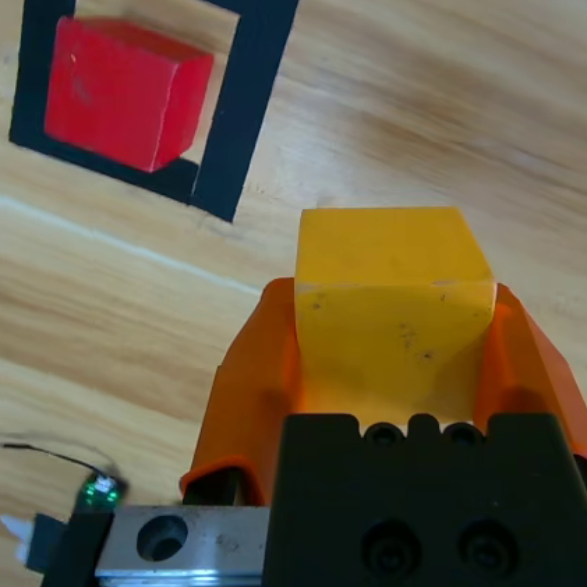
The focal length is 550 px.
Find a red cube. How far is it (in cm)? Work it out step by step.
Pixel: (124, 92)
Edge pixels: (51, 72), (200, 114)
Size in the image = √((200 − 51)² + (114 − 72)²) = 155 px
Physical size ≈ 5.3 cm
Depth = focal length × physical size ÷ size in the image = 550 × 5.3 ÷ 155 = 18.8 cm
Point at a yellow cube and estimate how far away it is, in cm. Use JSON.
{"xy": [393, 296], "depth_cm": 11.4}
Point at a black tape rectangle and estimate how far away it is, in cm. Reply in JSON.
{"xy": [248, 87], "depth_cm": 21.7}
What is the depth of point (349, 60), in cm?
21.0
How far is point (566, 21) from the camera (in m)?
0.199
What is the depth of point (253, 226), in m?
0.242
